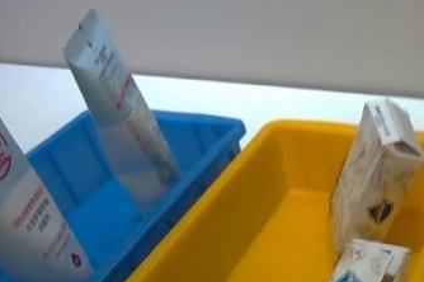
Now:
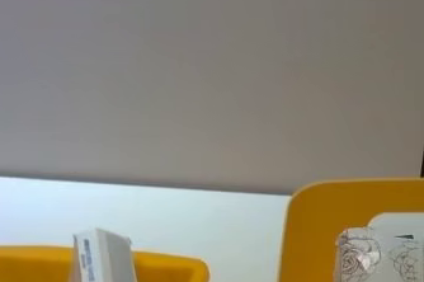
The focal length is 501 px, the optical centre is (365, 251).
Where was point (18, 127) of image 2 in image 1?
[286, 38]
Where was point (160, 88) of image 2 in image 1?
out of view
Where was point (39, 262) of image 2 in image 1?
[323, 134]
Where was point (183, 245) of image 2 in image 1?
out of view
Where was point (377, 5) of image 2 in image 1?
out of view
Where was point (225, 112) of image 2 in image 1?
out of view
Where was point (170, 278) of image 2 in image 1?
out of view
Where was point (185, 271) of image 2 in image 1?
out of view
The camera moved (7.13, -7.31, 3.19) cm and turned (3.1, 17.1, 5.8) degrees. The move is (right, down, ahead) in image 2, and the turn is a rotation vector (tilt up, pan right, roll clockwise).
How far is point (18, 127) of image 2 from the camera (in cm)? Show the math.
Same point in image 1: (286, 38)
Lens distortion: too large to triangulate
Estimated depth ~ 50.3 cm
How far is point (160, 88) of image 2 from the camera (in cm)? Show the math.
Same point in image 1: out of view, so can't triangulate
Estimated depth ~ 47.0 cm
